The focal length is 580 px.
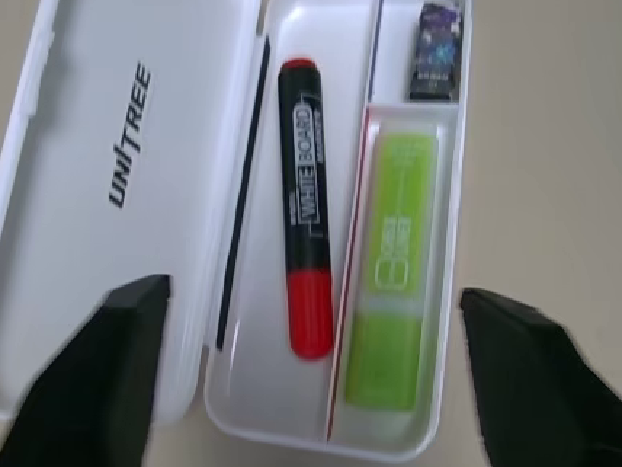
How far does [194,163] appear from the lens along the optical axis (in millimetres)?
229

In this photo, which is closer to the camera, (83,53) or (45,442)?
(45,442)

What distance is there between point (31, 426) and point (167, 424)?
0.14 metres

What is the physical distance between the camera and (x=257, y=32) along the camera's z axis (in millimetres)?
261

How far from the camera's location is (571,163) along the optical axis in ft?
0.75

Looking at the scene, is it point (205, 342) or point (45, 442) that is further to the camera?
point (205, 342)

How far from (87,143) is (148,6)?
0.199 feet

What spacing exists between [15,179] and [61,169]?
0.02 m

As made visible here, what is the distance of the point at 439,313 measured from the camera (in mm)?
216

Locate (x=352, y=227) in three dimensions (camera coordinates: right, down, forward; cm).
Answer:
(1.6, -0.2, 22.7)

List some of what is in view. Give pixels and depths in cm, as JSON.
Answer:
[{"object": "green highlighter", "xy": [391, 264], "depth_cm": 21.7}, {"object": "red marker", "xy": [308, 205], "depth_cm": 22.6}]

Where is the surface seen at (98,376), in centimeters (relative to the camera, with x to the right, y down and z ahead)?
(-3.3, 2.2, 8.5)

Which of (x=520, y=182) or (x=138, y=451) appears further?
(x=520, y=182)

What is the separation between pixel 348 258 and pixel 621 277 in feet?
0.32

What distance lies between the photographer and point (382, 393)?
20.5 centimetres

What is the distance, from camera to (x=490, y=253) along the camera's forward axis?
0.22 m

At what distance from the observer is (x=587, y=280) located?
0.21m

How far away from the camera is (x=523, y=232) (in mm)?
224
